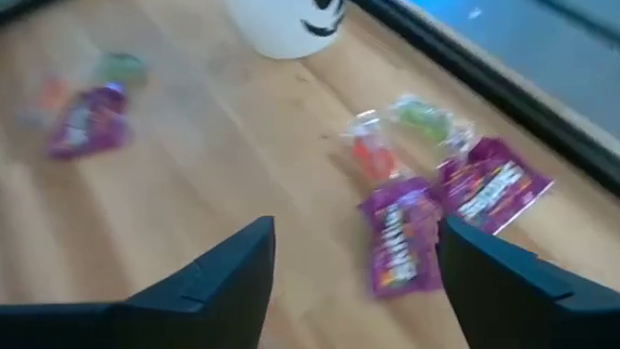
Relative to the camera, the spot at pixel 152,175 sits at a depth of 31.2 cm.
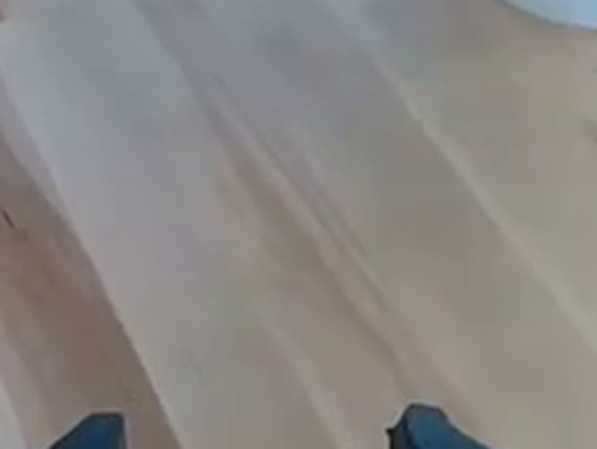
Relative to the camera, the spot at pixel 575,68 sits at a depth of 38.7 cm.
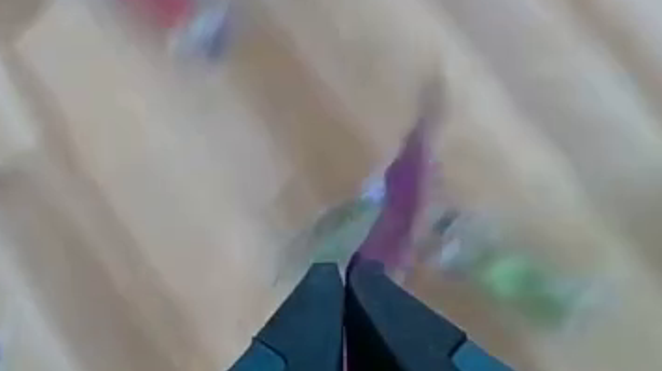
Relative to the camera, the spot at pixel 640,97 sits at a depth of 26.4 cm.
